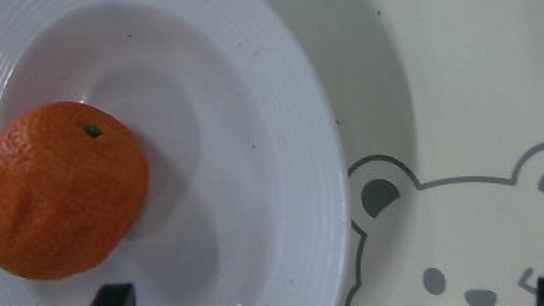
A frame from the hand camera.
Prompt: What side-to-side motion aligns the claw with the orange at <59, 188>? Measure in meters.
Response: I'd say 0.10 meters left.

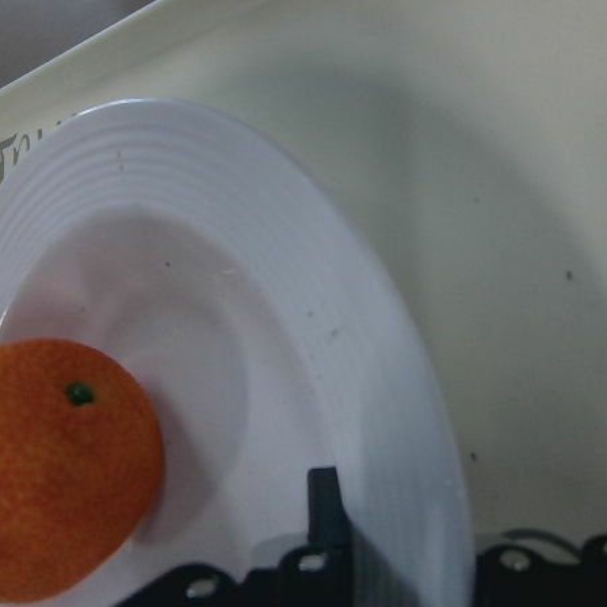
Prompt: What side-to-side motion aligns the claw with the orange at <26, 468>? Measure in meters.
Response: I'd say 0.08 meters left.

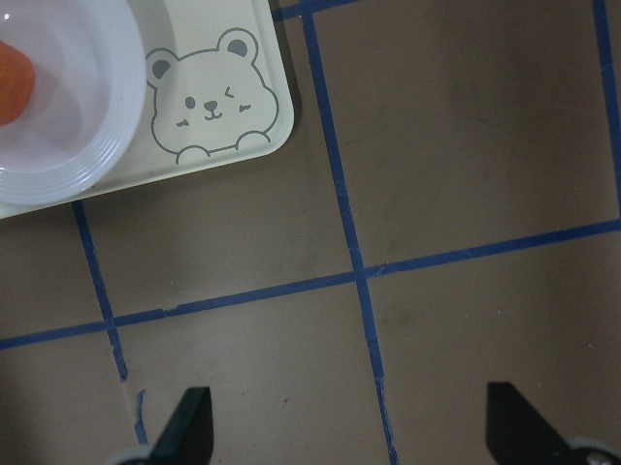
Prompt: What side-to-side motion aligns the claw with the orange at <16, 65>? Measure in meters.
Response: I'd say 0.26 meters left.

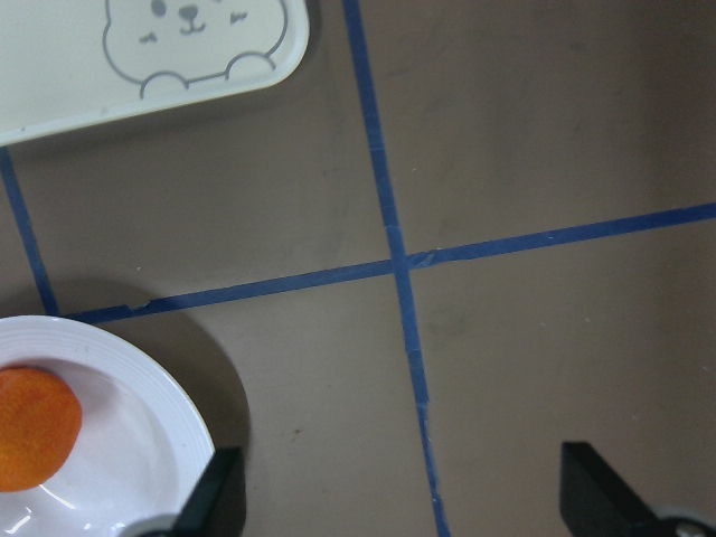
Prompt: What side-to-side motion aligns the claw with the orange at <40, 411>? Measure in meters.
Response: I'd say 0.22 meters left.

